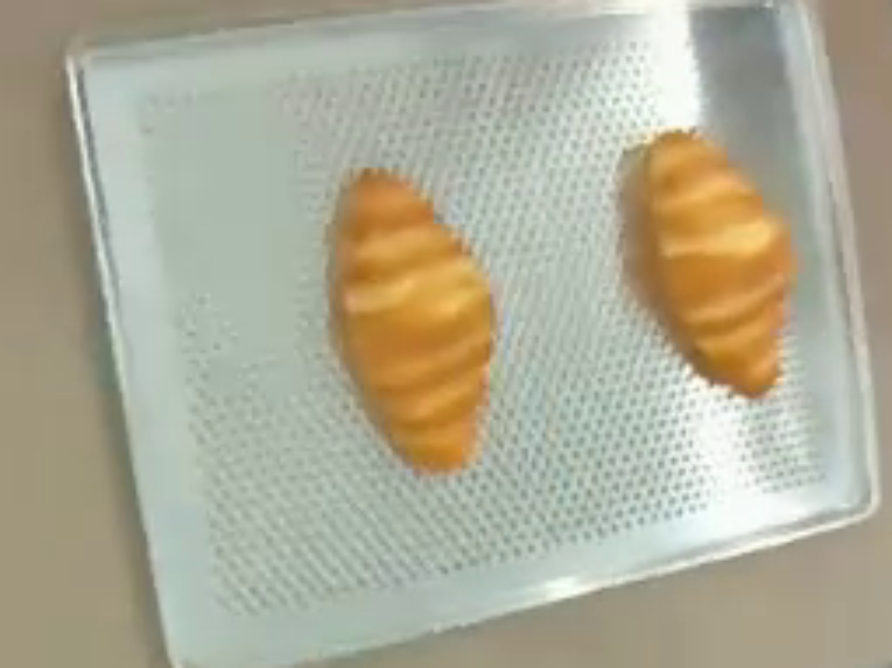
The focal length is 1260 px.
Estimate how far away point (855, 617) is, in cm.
69.7
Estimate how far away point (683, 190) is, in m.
0.605
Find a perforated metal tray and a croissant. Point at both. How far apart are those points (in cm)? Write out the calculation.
Perforated metal tray: at (302, 550), depth ≈ 60.6 cm
Croissant: at (411, 299), depth ≈ 56.2 cm
Gap in the image plane ≈ 12.5 cm
Depth gap = 60.6 − 56.2 = 4.4 cm
Distance = √(gap in the image plane² + depth gap²) = √(12.5² + 4.4²) = 13.3 cm
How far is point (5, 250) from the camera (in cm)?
56.2
